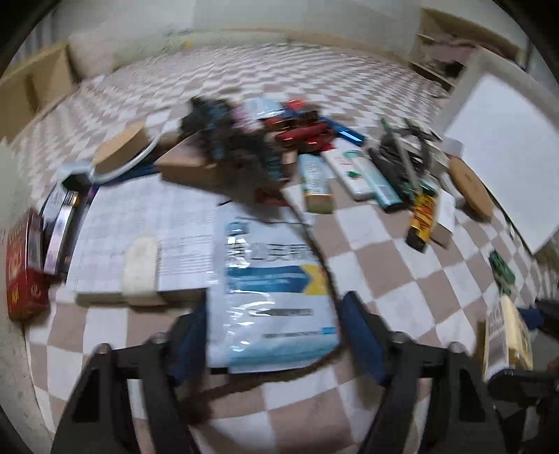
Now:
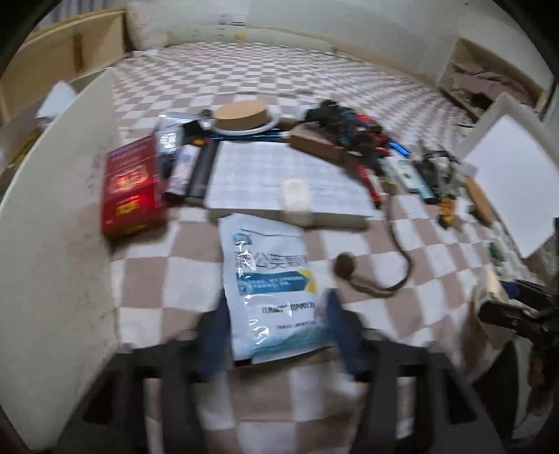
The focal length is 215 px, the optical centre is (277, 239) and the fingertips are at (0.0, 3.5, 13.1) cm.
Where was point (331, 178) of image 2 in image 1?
[201, 220]
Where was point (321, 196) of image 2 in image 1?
[177, 258]
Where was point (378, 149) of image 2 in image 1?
[309, 143]
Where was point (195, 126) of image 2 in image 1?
[72, 182]
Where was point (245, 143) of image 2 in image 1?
[117, 186]
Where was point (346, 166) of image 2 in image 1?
[235, 190]
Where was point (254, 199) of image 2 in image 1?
[100, 276]
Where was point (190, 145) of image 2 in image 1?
[65, 207]
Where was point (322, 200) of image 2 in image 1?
[172, 267]
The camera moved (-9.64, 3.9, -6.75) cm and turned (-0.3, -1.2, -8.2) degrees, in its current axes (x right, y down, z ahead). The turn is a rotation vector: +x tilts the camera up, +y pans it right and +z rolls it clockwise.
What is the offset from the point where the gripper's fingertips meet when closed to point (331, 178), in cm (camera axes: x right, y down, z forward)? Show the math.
Match in image 1: (201, 220)
Lens distortion: small
With the camera's turn undone = (201, 220) rotated by (0.3, 1.2, 8.2) degrees = (210, 209)
Disparity in x = 210 - 331 = -121 px
Pixels from centre = 210 - 277 = -67 px
Depth = (focal length * move right - pixels from centre * move ahead) / disparity = (215 * (-9.64) - (-67) * (-6.75)) / (-121) = (-2072.6 - 452.25) / (-121) = -2524.85 / (-121) = 20.9 cm
Right of the camera: about 5.5 cm
Down from the camera: about -6.3 cm
Offset = (right, down, depth) - fingertips = (5.5, -6.3, 20.9) - (0.0, 3.5, 13.1) = (5.5, -9.8, 7.8) cm
Between the fingers? no
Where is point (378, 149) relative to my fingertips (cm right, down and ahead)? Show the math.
Match in image 1: (309, 143)
Lens distortion: too large to triangulate
Depth: about 26.0 cm
Right of the camera: about 14.4 cm
Down from the camera: about -12.8 cm
Offset = (right, down, depth) - fingertips = (14.4, -12.8, 26.0) - (0.0, 3.5, 13.1) = (14.4, -16.3, 12.9) cm
Between the fingers? no
